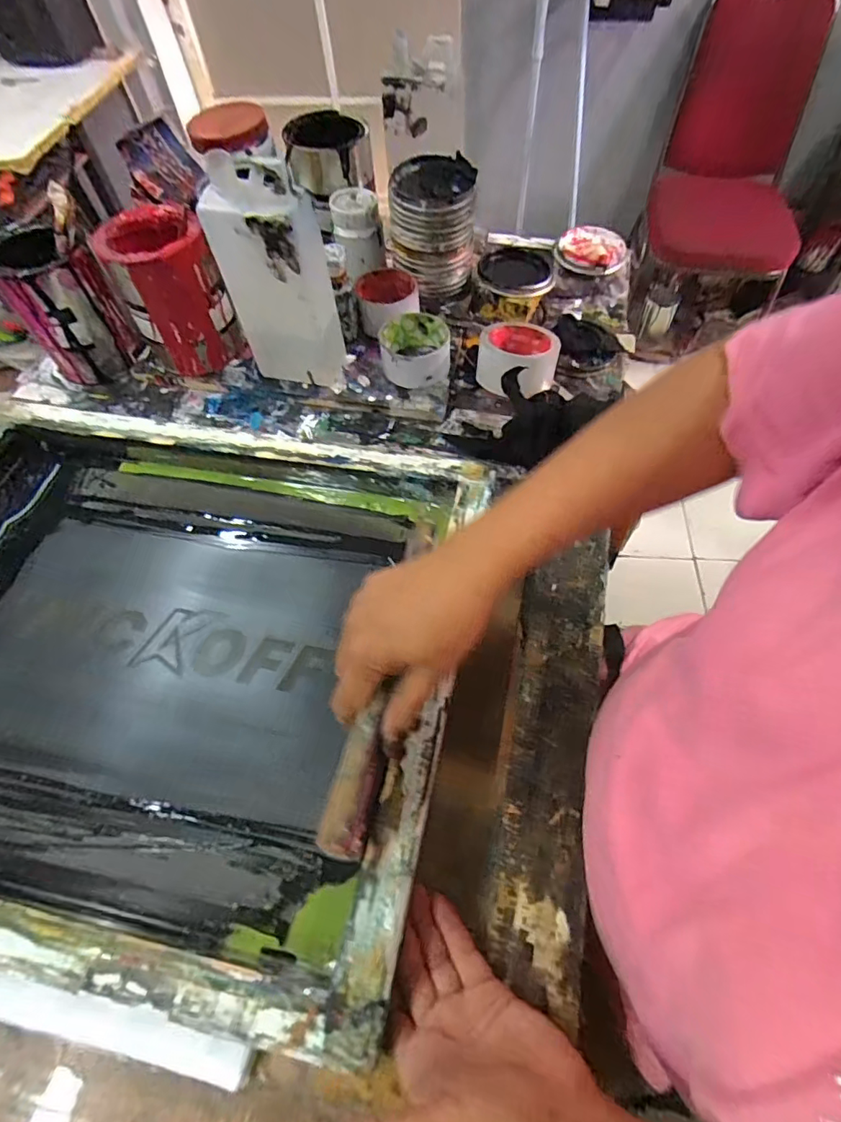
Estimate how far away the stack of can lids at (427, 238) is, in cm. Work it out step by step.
Opposite edges: (432, 154), (432, 304)
Physical span ≈ 19.1 cm
Span in pixels = 304 - 154 = 150 px
Focal length ≈ 520 px
Depth = focal length × physical span / span in pixels = 520 × 19.1 / 150 = 66.2 cm
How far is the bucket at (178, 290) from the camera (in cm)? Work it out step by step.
Opposite edges: (134, 206), (217, 374)
Physical span ≈ 21.9 cm
Span in pixels = √((217 - 134)² + (374 - 206)²) = 187 px
Depth = focal length × physical span / span in pixels = 520 × 21.9 / 187 = 60.9 cm
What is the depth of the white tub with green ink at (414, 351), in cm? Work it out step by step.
Opposite edges: (414, 312), (414, 390)
Physical span ≈ 9.5 cm
Span in pixels = 390 - 312 = 78 px
Depth = focal length × physical span / span in pixels = 520 × 9.5 / 78 = 63.3 cm
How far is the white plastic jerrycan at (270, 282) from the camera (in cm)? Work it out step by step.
Opposite edges: (233, 153), (320, 386)
Physical span ≈ 26.7 cm
Span in pixels = √((320 - 233)² + (386 - 153)²) = 249 px
Depth = focal length × physical span / span in pixels = 520 × 26.7 / 249 = 55.8 cm
